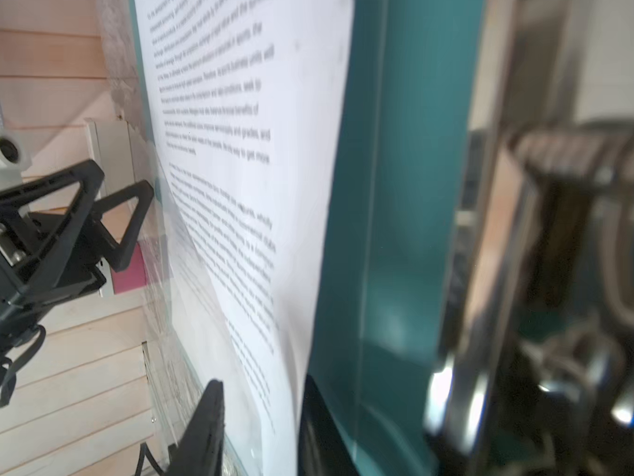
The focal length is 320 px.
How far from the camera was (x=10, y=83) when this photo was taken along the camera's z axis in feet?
1.157

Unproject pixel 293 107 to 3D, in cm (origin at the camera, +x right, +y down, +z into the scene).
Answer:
(-0.6, -2.9, 7.4)

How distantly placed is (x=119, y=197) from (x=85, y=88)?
0.310 metres

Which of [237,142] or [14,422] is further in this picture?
[14,422]

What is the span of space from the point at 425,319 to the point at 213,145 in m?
0.096

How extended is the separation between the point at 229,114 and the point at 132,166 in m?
0.285

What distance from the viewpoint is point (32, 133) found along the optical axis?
0.384m

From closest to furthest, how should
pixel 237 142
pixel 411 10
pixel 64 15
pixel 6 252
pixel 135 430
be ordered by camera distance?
1. pixel 411 10
2. pixel 237 142
3. pixel 6 252
4. pixel 64 15
5. pixel 135 430

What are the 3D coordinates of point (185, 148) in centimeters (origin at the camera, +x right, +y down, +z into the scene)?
(-7.5, -4.7, 16.3)

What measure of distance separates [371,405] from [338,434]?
1.4 cm

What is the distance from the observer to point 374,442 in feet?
0.289

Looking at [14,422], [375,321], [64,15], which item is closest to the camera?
[375,321]

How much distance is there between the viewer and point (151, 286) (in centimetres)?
35.7

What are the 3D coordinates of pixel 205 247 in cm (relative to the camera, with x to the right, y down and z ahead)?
(-6.3, 0.5, 16.7)

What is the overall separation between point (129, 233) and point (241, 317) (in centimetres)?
17.2

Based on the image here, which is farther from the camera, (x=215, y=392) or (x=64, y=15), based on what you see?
(x=64, y=15)

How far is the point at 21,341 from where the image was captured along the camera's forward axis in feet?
0.667

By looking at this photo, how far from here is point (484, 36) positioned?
0.165 feet

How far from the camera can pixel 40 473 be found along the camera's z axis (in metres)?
0.514

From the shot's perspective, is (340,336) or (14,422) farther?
(14,422)

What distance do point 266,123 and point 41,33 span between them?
0.527 m

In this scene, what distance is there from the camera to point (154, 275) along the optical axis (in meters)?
0.327

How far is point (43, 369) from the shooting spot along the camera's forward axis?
47.6cm
